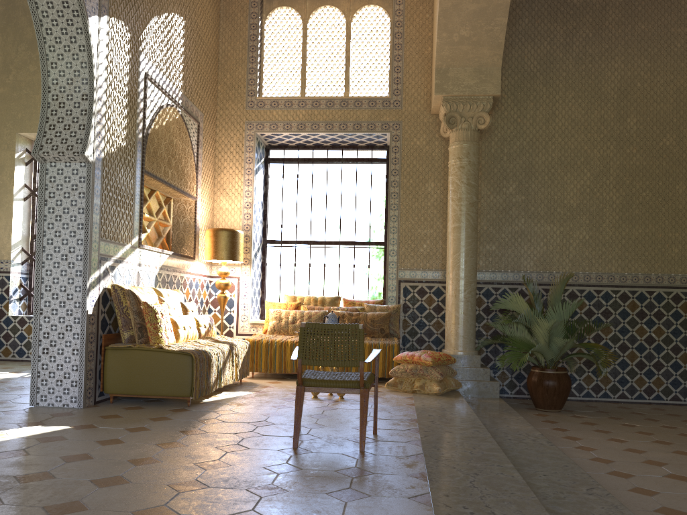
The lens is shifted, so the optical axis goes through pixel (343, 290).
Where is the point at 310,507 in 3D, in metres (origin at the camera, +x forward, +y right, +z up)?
(4.03, -0.22, -1.47)

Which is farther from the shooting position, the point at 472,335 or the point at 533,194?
the point at 533,194

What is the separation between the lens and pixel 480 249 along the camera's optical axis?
12.0m

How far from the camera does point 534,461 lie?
619 cm

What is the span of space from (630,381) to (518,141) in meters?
5.24

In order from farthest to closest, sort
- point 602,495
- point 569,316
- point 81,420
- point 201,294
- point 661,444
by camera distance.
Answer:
point 201,294 > point 569,316 > point 661,444 > point 81,420 > point 602,495

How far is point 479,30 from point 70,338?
27.7 ft

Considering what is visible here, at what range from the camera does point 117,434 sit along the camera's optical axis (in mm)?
6087

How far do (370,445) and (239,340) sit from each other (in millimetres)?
4870

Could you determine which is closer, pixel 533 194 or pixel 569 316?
pixel 569 316

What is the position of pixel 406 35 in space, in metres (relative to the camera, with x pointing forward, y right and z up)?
(12.24, 1.31, 5.25)

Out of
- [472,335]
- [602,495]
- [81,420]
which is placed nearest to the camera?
[602,495]

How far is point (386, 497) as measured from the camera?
14.0 feet

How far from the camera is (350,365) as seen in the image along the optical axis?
18.7 feet

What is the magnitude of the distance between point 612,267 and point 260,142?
7.71m

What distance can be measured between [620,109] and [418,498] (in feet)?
33.9

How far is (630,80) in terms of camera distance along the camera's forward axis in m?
11.8

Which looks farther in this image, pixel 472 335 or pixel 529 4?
pixel 529 4

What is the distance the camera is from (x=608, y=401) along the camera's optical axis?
1165 centimetres

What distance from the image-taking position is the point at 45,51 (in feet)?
24.6

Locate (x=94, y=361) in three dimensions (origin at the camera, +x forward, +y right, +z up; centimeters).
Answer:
(773, -324, -93)

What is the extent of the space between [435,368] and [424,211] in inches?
150

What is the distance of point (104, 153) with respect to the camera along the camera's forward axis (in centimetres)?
786
